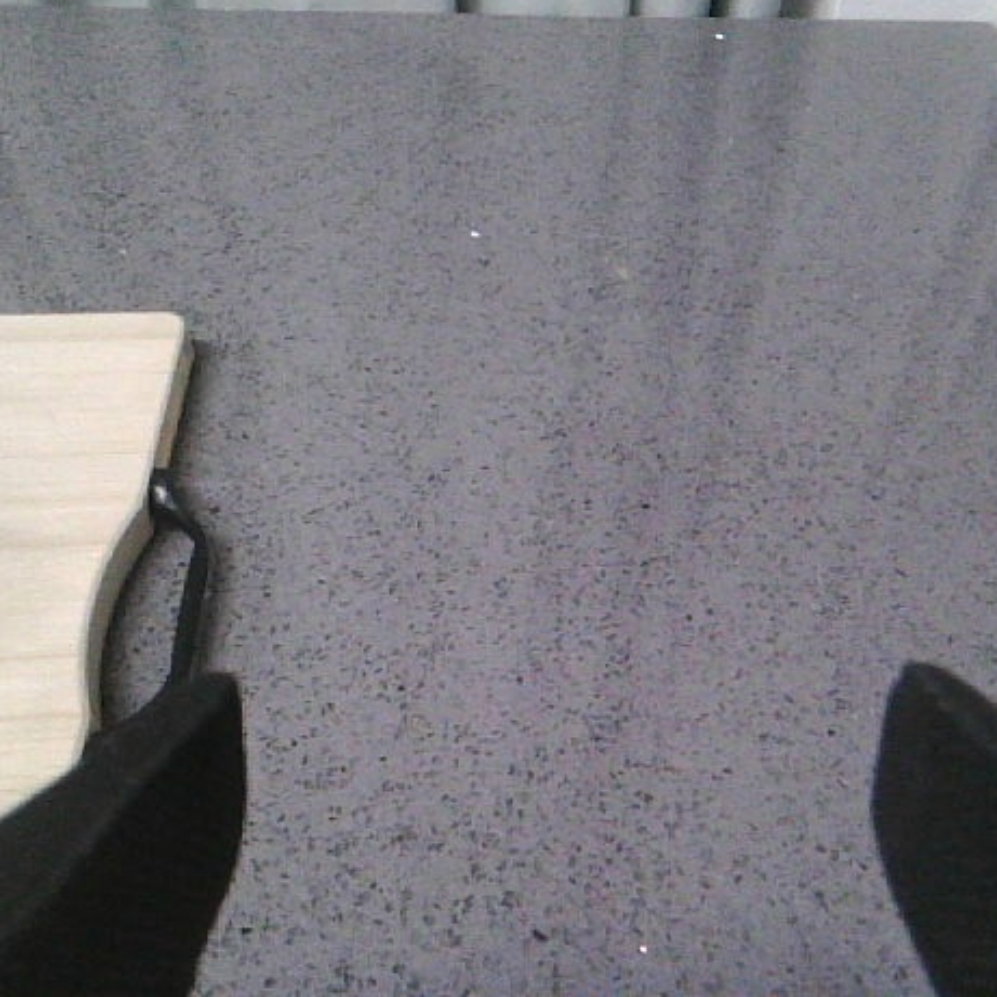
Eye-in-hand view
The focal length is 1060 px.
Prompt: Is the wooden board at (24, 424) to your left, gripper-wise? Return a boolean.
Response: true

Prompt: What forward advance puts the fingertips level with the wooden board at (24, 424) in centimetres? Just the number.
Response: 24.2

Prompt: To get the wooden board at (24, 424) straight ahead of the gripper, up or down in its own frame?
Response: down

